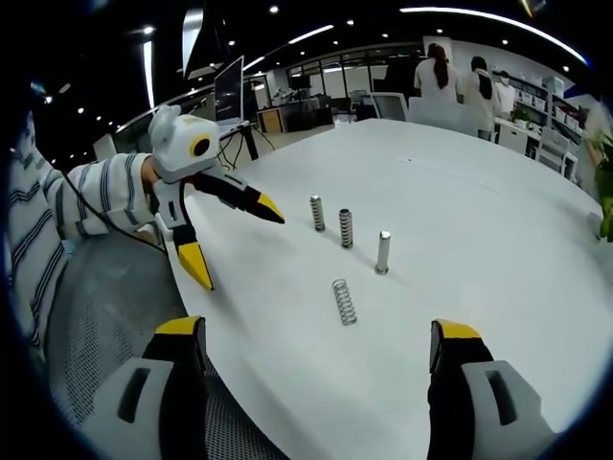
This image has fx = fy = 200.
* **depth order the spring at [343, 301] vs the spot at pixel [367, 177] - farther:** spot at pixel [367, 177]
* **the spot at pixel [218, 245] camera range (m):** 0.33
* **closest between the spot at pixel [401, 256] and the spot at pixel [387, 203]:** spot at pixel [401, 256]
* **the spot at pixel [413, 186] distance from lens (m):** 0.38
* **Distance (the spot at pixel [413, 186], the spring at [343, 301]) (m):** 0.30
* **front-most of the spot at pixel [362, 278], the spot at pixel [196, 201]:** spot at pixel [362, 278]
